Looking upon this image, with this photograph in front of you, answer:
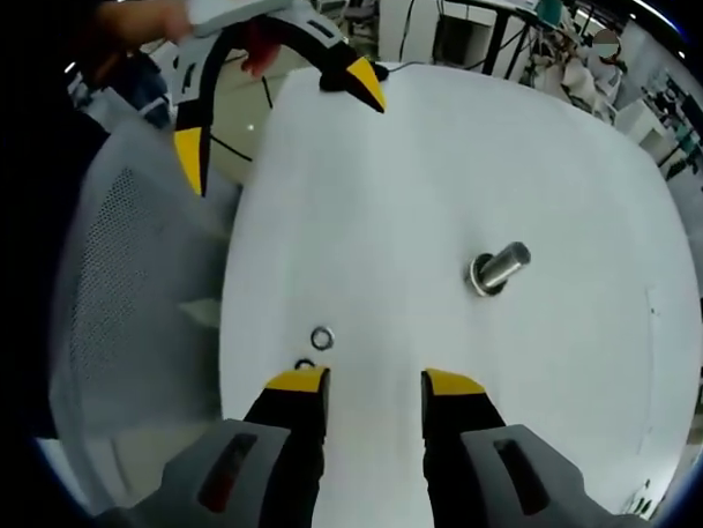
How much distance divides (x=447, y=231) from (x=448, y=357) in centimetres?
11.1

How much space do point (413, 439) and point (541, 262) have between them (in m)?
0.203

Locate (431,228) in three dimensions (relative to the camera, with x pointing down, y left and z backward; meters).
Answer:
(-0.033, -0.072, -0.212)

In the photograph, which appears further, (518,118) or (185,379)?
(518,118)

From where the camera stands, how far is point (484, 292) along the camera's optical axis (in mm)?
174

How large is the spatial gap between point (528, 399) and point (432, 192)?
0.218 m

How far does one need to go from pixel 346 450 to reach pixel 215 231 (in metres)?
0.236

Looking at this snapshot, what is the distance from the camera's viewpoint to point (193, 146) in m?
0.122

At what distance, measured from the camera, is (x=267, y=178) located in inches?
9.73

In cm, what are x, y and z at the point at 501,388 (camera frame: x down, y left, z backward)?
(10.5, -12.4, -15.7)

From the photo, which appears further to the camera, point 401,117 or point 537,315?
point 401,117

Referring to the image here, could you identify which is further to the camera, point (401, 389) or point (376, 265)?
point (376, 265)

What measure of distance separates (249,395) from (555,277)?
308mm

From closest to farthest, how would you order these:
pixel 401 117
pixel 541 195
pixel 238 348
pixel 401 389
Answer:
pixel 401 389 → pixel 238 348 → pixel 541 195 → pixel 401 117

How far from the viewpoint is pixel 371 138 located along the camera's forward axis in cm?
25.7

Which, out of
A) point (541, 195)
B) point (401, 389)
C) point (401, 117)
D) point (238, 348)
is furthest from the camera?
point (401, 117)

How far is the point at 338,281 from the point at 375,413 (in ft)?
0.363

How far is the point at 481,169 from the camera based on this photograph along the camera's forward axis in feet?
0.767

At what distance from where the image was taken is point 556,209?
21.1cm

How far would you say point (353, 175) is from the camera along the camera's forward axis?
0.783 feet

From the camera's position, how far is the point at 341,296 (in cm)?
19.7

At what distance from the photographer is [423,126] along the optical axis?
0.261 meters

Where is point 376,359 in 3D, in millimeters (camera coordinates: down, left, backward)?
(73, -19, -178)
